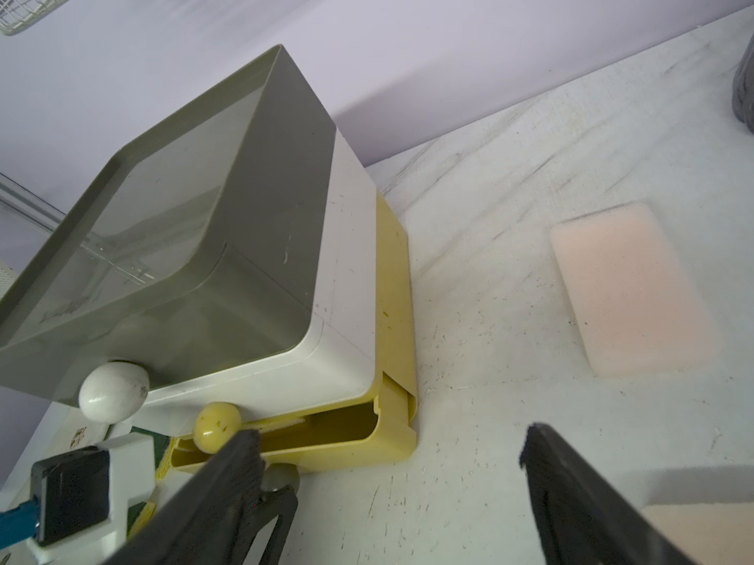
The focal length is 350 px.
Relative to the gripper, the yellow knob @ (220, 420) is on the left.
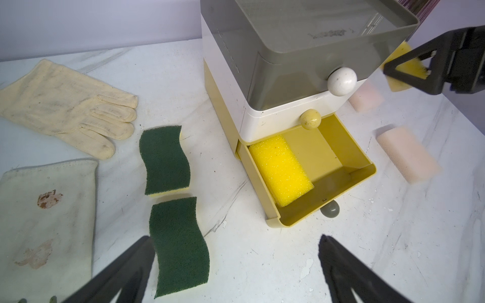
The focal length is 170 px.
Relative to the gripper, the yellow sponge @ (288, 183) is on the right.
